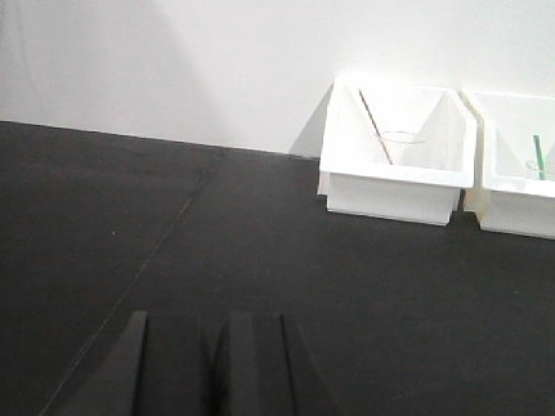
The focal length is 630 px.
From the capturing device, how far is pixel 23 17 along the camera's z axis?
87.3 centimetres

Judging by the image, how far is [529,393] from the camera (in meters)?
0.436

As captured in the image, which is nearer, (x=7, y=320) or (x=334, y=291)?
(x=7, y=320)

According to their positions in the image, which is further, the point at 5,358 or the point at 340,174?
the point at 340,174

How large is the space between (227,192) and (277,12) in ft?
0.883

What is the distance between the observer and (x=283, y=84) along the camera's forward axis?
34.33 inches

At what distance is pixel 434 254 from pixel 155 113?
0.463 meters

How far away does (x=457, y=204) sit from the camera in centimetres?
73.4

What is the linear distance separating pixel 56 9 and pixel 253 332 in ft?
2.870

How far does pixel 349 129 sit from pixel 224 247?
253 millimetres

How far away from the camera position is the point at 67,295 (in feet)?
1.589

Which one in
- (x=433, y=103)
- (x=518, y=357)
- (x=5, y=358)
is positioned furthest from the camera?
(x=433, y=103)

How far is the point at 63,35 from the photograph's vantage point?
34.51 inches

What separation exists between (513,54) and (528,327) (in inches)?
17.27

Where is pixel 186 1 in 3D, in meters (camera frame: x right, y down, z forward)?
(-0.123, -0.279, 0.846)

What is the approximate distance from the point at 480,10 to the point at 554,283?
0.384m

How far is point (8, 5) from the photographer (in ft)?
2.854

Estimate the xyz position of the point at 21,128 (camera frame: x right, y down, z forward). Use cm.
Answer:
(-37.8, -11.8, 90.7)

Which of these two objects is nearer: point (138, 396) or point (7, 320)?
point (138, 396)

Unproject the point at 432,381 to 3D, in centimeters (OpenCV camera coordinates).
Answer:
(10.1, 11.5, 43.4)

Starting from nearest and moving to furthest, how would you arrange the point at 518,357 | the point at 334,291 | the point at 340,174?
the point at 518,357, the point at 334,291, the point at 340,174

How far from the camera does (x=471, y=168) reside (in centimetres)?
66.3

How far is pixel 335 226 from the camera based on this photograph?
672 millimetres
